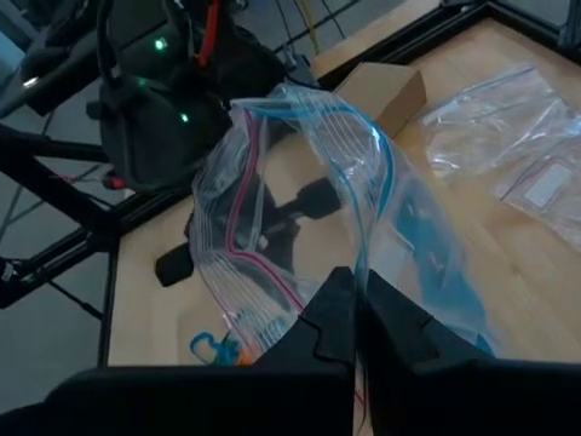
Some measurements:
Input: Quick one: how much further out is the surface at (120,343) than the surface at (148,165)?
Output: approx. 294 millimeters
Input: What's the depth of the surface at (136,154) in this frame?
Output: approx. 263 millimeters
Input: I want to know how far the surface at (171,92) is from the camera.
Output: approx. 271 millimeters
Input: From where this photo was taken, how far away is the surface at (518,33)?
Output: approx. 536 millimeters
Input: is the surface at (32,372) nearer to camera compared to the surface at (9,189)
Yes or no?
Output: yes
